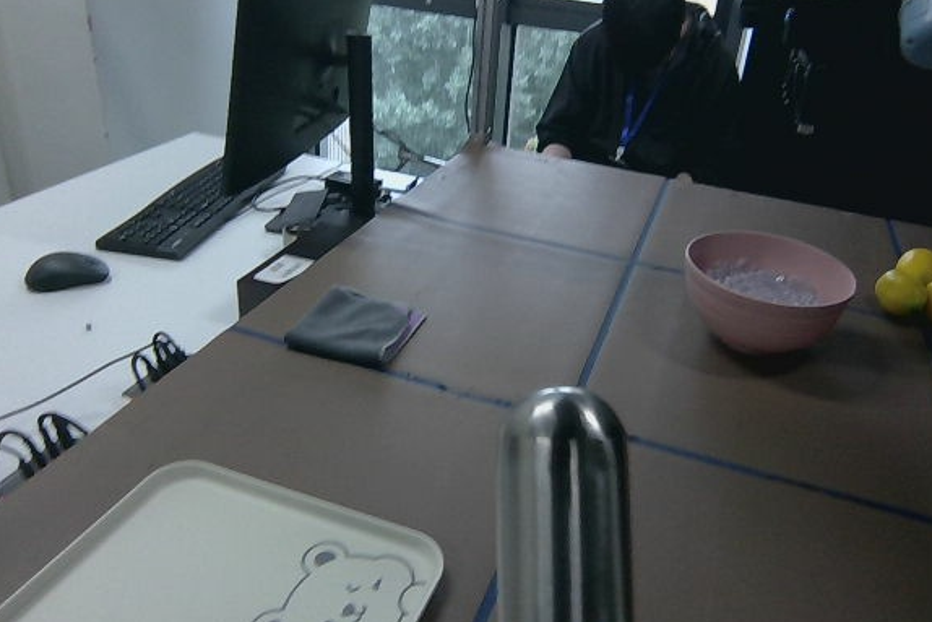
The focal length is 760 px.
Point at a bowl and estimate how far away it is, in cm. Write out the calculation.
Position in the image: (794, 289)
Opposite edges: (689, 292), (854, 292)
Apparent size = 854 − 689 = 165 px
Actual size ≈ 19.3 cm
Distance from the camera = focal length × actual size ÷ apparent size = 760 × 19.3 ÷ 165 = 88.9 cm
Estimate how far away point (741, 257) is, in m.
0.995
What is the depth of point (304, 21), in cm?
115.9
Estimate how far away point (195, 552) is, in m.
0.577
